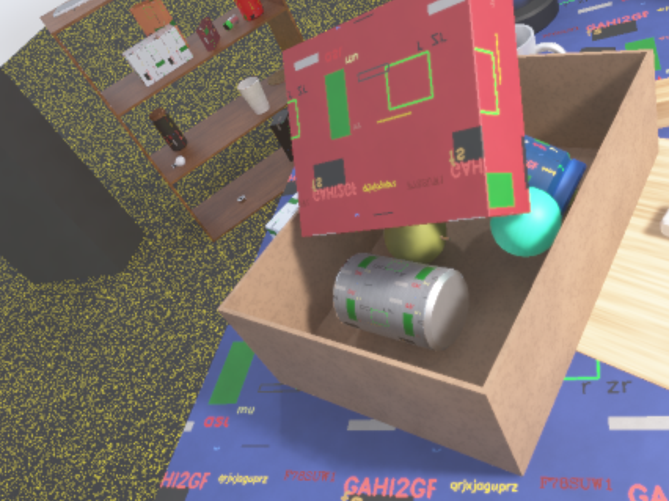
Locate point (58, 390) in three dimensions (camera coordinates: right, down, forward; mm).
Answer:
(-853, 436, 1943)

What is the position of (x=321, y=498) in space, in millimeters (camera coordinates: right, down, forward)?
(-11, 207, 503)

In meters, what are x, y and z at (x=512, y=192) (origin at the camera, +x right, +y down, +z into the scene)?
(0.131, -0.043, 0.435)

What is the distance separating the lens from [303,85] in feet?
1.797

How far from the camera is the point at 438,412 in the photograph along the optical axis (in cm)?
43.5

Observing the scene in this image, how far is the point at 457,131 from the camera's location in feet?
1.403

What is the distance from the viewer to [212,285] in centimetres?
199.8

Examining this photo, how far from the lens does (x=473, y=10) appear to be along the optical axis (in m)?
0.413

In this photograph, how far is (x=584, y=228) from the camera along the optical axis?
0.467 meters

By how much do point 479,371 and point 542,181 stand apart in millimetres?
172

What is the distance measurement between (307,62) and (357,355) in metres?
0.267

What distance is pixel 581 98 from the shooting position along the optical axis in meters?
0.615

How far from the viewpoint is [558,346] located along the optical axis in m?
0.461

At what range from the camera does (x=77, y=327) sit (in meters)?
2.143

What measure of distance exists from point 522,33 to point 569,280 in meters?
0.388

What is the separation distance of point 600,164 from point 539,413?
0.204 meters
